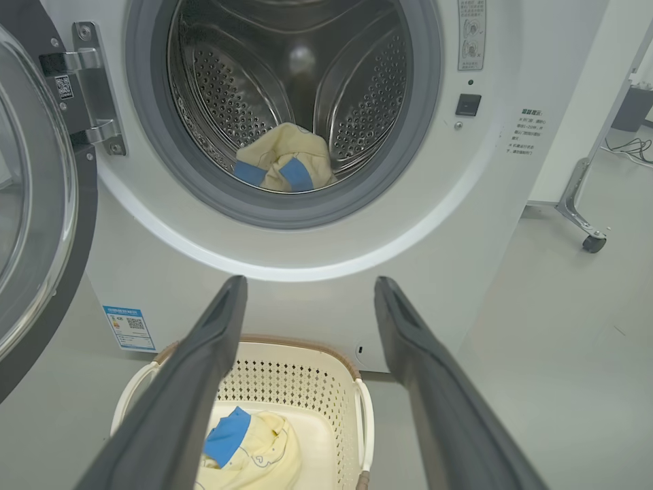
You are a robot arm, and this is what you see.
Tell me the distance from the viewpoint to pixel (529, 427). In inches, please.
About 22.5 inches from the camera.
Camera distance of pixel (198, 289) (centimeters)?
49.1 centimeters, roughly.
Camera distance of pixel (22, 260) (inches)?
I'd estimate 10.1 inches.
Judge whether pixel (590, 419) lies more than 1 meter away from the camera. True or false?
False.
